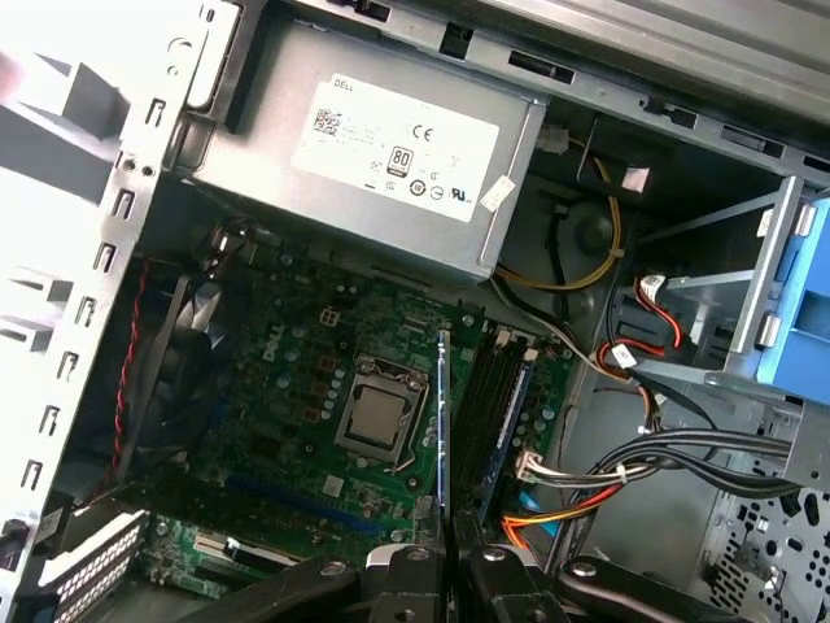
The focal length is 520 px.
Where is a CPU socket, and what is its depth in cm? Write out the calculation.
Location: (387, 396)
Endpoints: (369, 457), (395, 365)
Apparent size = sqrt((395 - 369)^2 + (457 - 365)^2) = 96 px
Actual size ≈ 6.5 cm
Depth = focal length * actual size / apparent size = 520 * 6.5 / 96 = 35.2 cm
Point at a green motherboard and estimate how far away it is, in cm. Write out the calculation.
Location: (313, 464)
Endpoints: (259, 544), (353, 274)
Apparent size = sqrt((353 - 259)^2 + (544 - 274)^2) = 286 px
Actual size ≈ 17.7 cm
Depth = focal length * actual size / apparent size = 520 * 17.7 / 286 = 32.2 cm
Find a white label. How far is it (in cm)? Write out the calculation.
Location: (381, 142)
Endpoints: (307, 117), (484, 175)
Apparent size = sqrt((484 - 307)^2 + (175 - 117)^2) = 186 px
Actual size ≈ 7.8 cm
Depth = focal length * actual size / apparent size = 520 * 7.8 / 186 = 21.8 cm
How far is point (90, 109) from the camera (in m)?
0.342
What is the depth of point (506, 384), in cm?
34.9
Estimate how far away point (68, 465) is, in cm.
20.8
